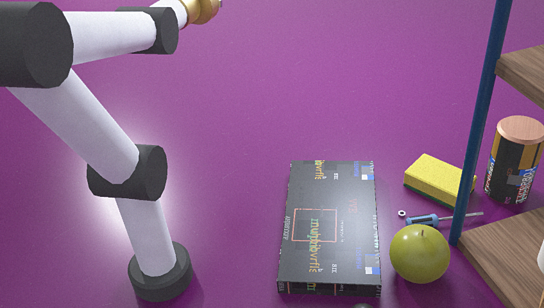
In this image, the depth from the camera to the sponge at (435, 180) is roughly 79.7 cm.
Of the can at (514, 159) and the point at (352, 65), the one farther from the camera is the point at (352, 65).
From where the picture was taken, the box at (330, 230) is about 74.0 cm away.
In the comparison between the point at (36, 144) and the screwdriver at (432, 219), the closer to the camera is the screwdriver at (432, 219).
